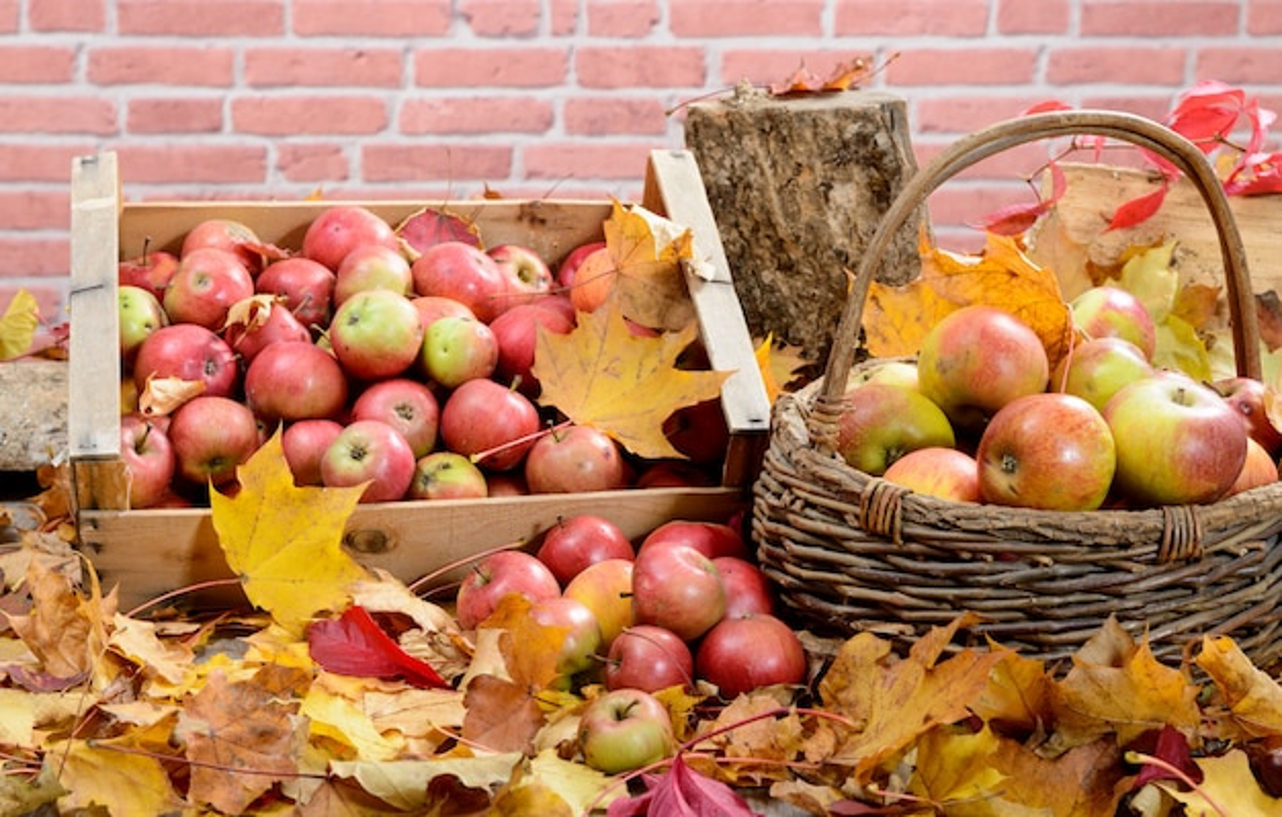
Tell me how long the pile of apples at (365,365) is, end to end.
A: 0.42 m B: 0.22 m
A
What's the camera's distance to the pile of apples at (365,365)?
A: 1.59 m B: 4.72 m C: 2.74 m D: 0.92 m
A
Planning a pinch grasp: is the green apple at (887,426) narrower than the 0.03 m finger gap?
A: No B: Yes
A
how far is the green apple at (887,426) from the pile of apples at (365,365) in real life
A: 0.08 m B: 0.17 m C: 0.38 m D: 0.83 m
C
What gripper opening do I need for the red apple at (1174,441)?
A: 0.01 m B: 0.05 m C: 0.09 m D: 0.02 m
C
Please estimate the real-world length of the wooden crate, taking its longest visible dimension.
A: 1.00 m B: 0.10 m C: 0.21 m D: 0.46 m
D
